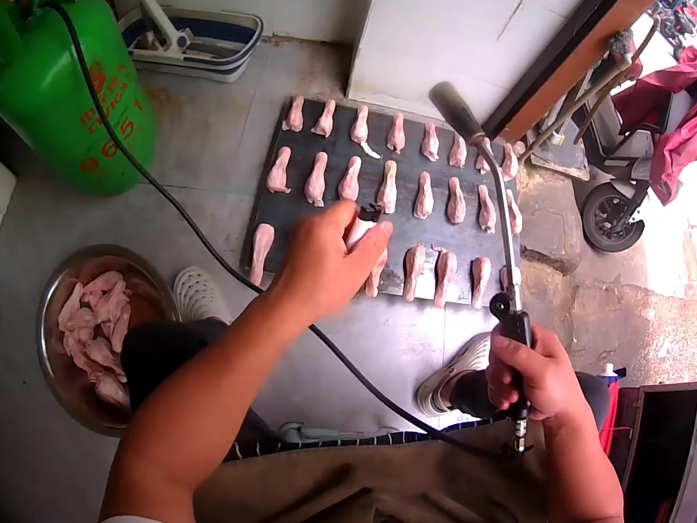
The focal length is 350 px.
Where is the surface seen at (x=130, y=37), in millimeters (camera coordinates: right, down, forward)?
(-735, -708, 798)

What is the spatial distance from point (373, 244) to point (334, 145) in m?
0.640

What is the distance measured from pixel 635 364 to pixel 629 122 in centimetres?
148.5

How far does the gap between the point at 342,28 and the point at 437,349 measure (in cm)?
101.6

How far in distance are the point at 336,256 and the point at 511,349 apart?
177 mm

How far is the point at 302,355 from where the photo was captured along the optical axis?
0.724m

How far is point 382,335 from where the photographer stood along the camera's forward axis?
2.727 ft

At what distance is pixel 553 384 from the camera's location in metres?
0.262

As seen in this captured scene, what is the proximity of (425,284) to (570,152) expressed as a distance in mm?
903

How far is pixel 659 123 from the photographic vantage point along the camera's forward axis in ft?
3.441

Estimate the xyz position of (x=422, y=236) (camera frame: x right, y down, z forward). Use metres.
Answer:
(0.182, -0.060, 0.847)

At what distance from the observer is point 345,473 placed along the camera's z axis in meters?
0.380

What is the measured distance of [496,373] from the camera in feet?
1.013

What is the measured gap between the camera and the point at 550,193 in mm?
1118

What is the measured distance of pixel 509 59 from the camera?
697mm

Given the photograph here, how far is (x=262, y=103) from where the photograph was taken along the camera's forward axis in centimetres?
92.2

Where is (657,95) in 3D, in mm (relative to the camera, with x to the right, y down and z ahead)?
(1458, -757, 1013)

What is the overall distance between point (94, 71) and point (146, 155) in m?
0.369
